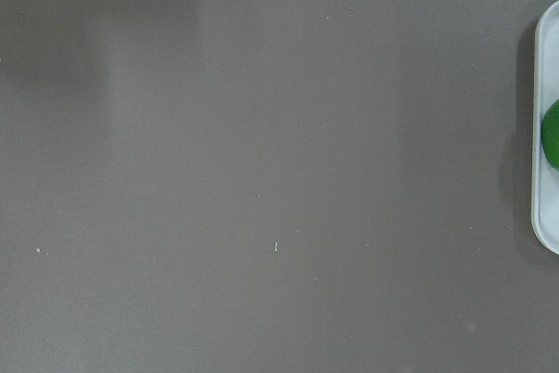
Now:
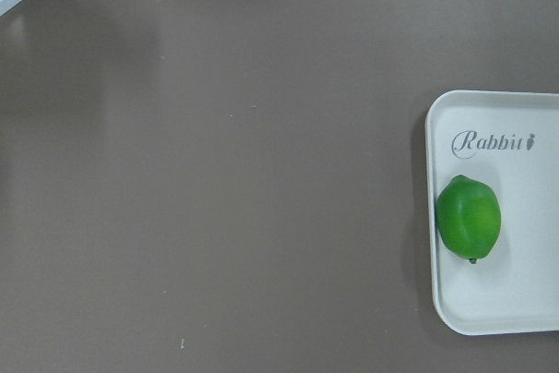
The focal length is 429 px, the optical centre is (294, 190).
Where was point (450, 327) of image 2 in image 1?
[547, 248]
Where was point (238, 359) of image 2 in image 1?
[330, 265]
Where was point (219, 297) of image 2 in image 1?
[312, 204]
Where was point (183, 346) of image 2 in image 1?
[276, 249]
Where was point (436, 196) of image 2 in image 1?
[543, 111]
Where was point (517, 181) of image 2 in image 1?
out of view
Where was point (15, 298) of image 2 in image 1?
[117, 193]
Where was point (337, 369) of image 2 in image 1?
[427, 282]
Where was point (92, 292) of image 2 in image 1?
[190, 191]
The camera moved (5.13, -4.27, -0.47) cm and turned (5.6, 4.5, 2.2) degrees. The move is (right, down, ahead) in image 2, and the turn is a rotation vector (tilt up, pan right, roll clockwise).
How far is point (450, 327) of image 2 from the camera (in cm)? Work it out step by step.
Match in image 1: (547, 248)
Lens distortion: small
Without the rotation = (547, 248) rotated by (-5.6, -4.5, -2.2) degrees = (510, 279)
Parallax in x = 510 - 450 = 60 px
Pixels from centre = 510 - 294 = 216 px
Depth = (focal length × move right - pixels from centre × move ahead) / parallax = (429 × 5.13 - 216 × (-0.47)) / 60 = (2200.77 - (-101.52)) / 60 = 2302.29 / 60 = 38.4 cm
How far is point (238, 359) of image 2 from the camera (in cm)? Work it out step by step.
Match in image 1: (330, 265)
Lens distortion: small
Without the rotation = (330, 265) rotated by (-5.6, -4.5, -2.2) degrees = (300, 308)
Parallax in x = 300 - 238 = 62 px
Pixels from centre = 300 - 294 = 6 px
Depth = (focal length × move right - pixels from centre × move ahead) / parallax = (429 × 5.13 - 6 × (-0.47)) / 62 = (2200.77 - (-2.82)) / 62 = 2203.59 / 62 = 35.5 cm
